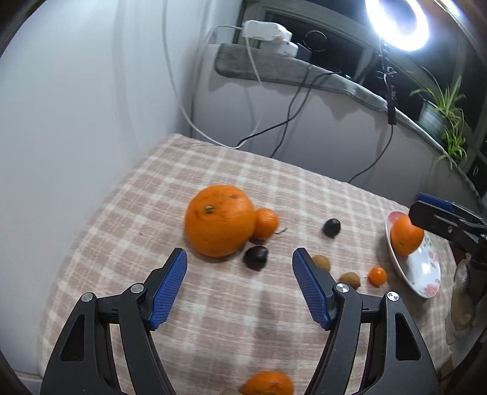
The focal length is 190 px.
In a copy of this image mirrored left-to-right, is the kiwi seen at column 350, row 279 to the right or left of the big orange seen at column 220, row 214? Format: JSON
=> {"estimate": "left"}
In a mirrored copy of this image, which would be further left, the big orange seen at column 220, row 214 or the kiwi? Format: JSON
=> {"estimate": "the kiwi"}
Which is nearer to bumping into the bottom border of the picture: the big orange seen at column 220, row 214 or the kiwi? Format: JSON
=> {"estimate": "the kiwi"}
